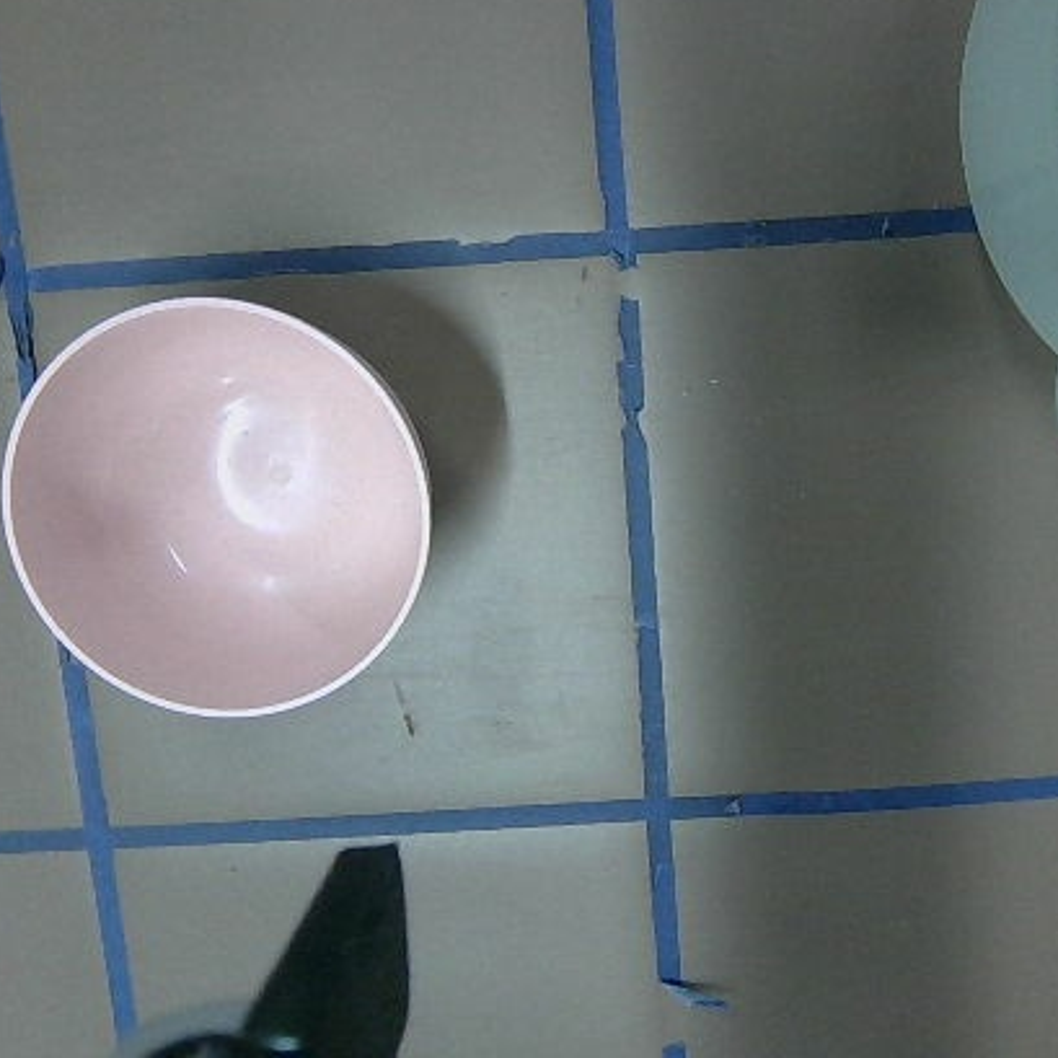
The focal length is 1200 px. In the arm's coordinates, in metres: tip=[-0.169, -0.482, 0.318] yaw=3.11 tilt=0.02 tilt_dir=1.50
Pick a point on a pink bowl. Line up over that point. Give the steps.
Pink bowl: pixel (215, 503)
Going straight down, the gripper lands at: (706, 480)
Error right in the picture ≈ -0.194 m
Error up in the picture ≈ -0.003 m
Picture right, in the arm's axes = (cos(yaw), sin(yaw)) = (cos(3.11), sin(3.11)) = (-1.000, 0.032)
Picture up, in the arm's axes = (-sin(yaw), cos(yaw)) = (-0.032, -1.000)
Move = error right × picture right + error up × picture up = -0.194 × (-1.000, 0.032) + (-0.003) × (-0.032, -1.000) = (0.194, -0.003) m
Goal = tip + move = (-0.169, -0.482) + (0.194, -0.003) = (0.025, -0.485) m
Distance to move = √(0.194² + (-0.003)²) = 0.194 m
Lined up before moving (within 0.02 m)? 0.194 ≥ 0.02, so no
